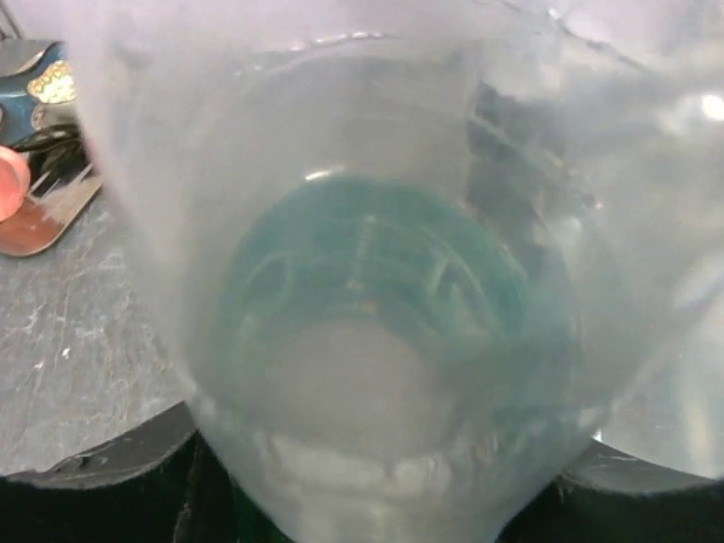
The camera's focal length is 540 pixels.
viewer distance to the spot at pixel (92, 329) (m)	0.514
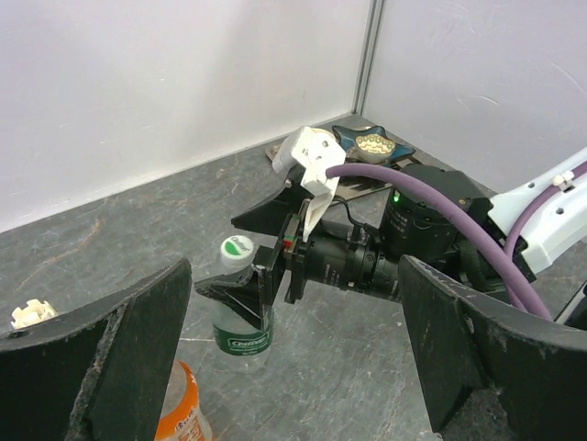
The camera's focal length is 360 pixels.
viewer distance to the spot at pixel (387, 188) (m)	0.814
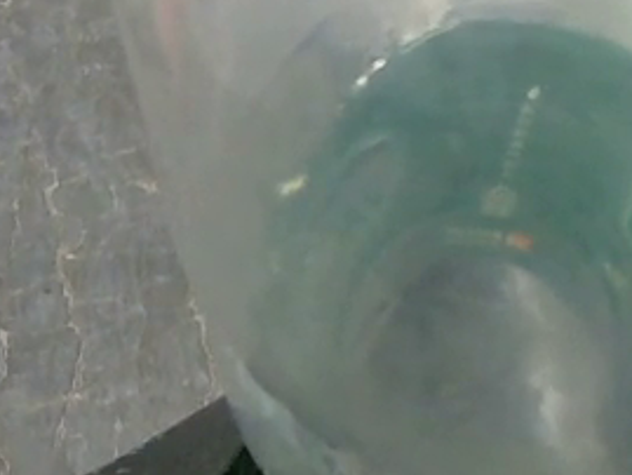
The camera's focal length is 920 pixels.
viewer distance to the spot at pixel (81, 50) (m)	0.747
